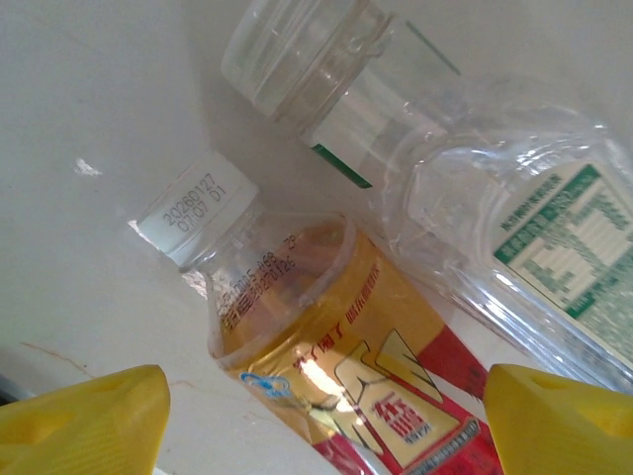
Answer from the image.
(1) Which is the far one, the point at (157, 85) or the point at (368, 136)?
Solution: The point at (157, 85).
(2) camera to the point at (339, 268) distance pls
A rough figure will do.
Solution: 10 centimeters.
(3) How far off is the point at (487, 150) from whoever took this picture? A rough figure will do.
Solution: 9 centimeters.
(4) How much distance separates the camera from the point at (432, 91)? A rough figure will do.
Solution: 9 centimeters.
